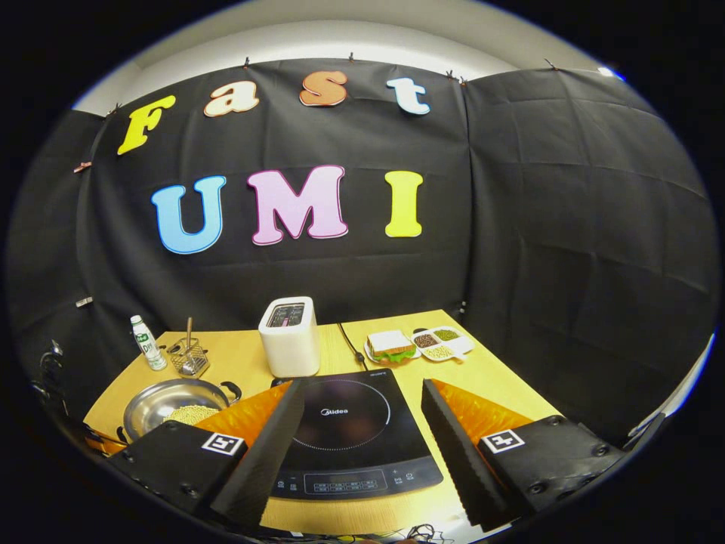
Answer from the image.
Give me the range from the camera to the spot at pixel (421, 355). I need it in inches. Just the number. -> 24
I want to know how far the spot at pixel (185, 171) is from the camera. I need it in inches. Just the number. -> 27
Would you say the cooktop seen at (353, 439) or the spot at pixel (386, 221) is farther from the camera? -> spot at pixel (386, 221)
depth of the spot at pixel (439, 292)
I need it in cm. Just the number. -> 112
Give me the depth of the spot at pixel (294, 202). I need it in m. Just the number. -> 0.86
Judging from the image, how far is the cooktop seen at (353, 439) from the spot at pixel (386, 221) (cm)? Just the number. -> 87
